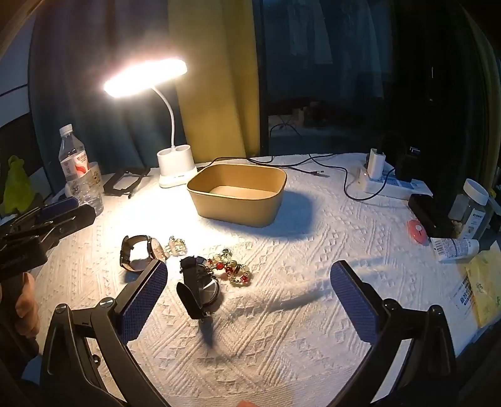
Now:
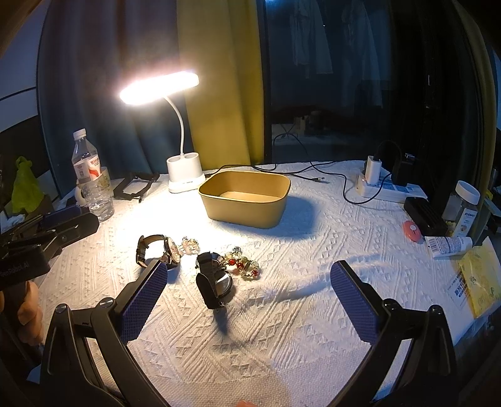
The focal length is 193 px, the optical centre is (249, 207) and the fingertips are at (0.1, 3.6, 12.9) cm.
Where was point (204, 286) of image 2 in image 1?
[185, 295]
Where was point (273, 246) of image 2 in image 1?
[266, 247]
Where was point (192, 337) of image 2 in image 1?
[175, 349]
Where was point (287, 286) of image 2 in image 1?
[280, 295]
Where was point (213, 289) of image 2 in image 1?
[195, 299]
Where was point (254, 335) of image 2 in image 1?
[241, 349]
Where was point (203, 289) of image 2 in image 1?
[185, 298]
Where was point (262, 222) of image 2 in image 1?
[255, 220]
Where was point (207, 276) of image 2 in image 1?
[188, 285]
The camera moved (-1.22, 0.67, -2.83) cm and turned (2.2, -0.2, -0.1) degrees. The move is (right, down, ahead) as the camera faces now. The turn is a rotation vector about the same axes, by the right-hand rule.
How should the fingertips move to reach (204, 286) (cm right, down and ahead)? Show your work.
In image 1: (185, 295)
Lens distortion: too large to triangulate
Depth by eye: about 18.7 cm
Right of the camera: about -4.7 cm
Down from the camera: about 8.3 cm
From the fingertips = (right, down, depth) - fingertips = (-4.7, 8.3, 18.7) - (0.1, 3.6, 12.9) = (-4.8, 4.7, 5.8) cm
Would closing now pinch that exact spot? no
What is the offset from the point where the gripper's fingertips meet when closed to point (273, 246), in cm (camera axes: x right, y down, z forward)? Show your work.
In image 1: (266, 247)
Lens distortion: small
Without the rotation = (266, 247) rotated by (-2.2, 0.2, 0.1) degrees = (267, 255)
Parallax in y = 255 - 246 = 9 px, too small to triangulate
Depth by eye: about 29.2 cm
Right of the camera: about 3.6 cm
Down from the camera: about 6.1 cm
From the fingertips = (right, down, depth) - fingertips = (3.6, 6.1, 29.2) - (0.1, 3.6, 12.9) = (3.5, 2.5, 16.3) cm
Would closing now pinch that exact spot? no
